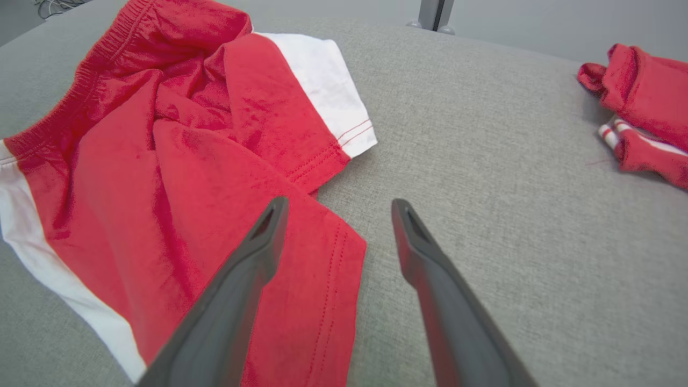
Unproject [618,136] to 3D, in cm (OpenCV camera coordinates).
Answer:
(21.2, -4.1, 19.1)

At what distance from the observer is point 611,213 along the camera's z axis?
0.168 meters

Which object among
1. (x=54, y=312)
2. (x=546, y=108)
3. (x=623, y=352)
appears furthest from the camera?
(x=546, y=108)

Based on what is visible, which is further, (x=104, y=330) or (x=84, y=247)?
(x=84, y=247)

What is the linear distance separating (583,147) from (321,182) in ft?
0.685

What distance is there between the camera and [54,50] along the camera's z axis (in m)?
0.321

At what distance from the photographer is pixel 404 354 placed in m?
0.132

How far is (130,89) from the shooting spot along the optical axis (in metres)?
0.213

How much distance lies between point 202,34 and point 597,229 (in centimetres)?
32.2

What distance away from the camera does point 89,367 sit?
0.451 ft

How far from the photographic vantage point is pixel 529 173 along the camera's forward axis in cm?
18.6

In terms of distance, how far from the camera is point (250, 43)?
176mm

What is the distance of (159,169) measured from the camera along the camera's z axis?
0.171 meters

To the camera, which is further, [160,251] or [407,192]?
[407,192]

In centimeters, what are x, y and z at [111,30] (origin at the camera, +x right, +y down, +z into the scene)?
(-18.2, -12.6, 19.7)

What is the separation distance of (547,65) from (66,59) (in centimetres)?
56.1

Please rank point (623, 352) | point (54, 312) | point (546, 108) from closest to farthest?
1. point (623, 352)
2. point (54, 312)
3. point (546, 108)

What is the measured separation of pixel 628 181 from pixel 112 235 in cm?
35.2

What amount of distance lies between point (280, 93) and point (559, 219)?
0.198 metres

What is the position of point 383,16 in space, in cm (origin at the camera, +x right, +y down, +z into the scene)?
(9.1, -38.6, 57.9)

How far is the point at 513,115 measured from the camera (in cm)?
22.0

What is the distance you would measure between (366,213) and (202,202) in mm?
100

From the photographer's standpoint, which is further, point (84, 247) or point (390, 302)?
point (84, 247)
